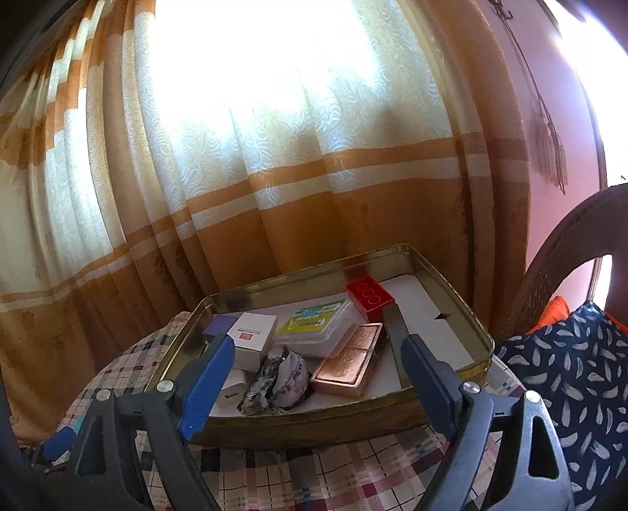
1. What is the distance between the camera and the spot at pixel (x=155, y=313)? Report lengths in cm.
Roughly 61.5 cm from the viewpoint.
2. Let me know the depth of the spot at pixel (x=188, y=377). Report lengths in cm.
Around 7.3 cm.
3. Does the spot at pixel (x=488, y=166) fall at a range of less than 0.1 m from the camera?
nope
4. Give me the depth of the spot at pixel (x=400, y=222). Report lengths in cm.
That's 41.5 cm.
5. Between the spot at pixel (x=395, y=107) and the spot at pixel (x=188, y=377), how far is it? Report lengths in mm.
My estimate is 480 mm.
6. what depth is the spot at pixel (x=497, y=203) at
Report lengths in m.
Its depth is about 0.290 m.
